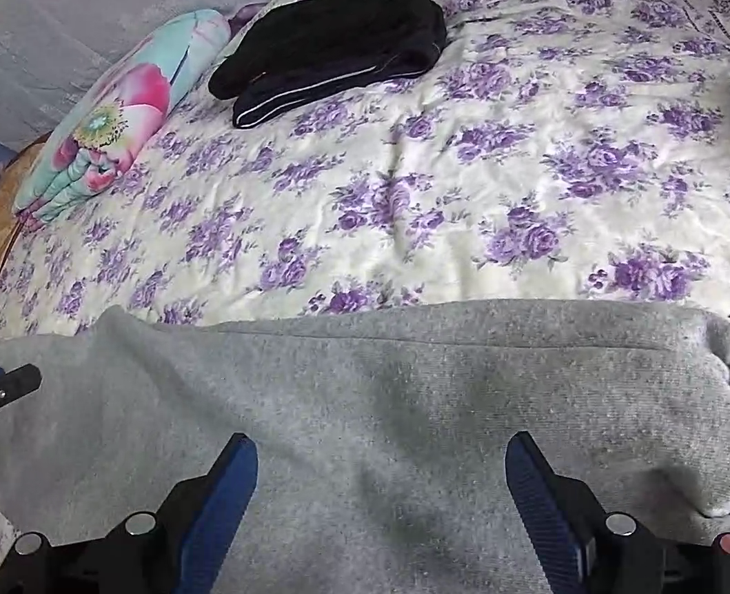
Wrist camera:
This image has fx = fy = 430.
**Looking at this photo, what's the depth of point (353, 174), in millimetres?**
320

**As seen in the photo, which lies farther from the camera: point (567, 410) or point (145, 32)?**
point (145, 32)

**So which is further, point (694, 303) or point (47, 323)?**
point (47, 323)

**How far away does point (577, 193) sit from the point where this was shot, in millimetres?**
232

**What depth would a depth sensor at the camera report for point (421, 21), in millimetres?**
371

**How far from point (353, 174) is point (145, 32), in millimetres?**
804

**dist point (577, 193) to point (47, 323), in millimetres?**
542

